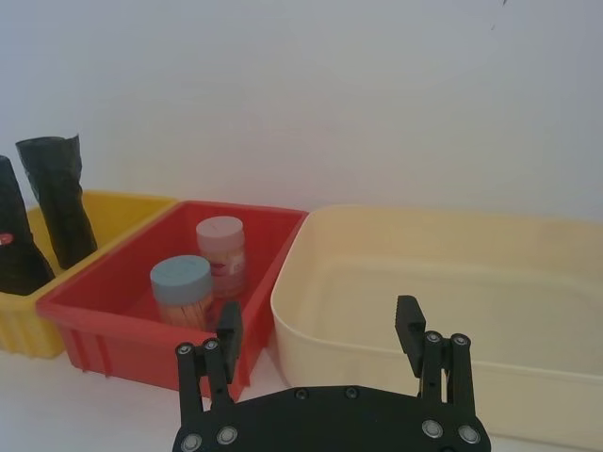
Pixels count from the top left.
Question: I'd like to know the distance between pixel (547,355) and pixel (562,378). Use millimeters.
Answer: 148 millimeters

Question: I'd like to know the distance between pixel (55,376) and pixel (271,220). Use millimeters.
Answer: 264 millimeters

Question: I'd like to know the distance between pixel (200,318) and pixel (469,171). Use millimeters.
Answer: 356 millimeters

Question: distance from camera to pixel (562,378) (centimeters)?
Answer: 21.6 centimeters

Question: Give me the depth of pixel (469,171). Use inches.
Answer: 17.9 inches

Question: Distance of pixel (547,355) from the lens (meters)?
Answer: 0.340 meters

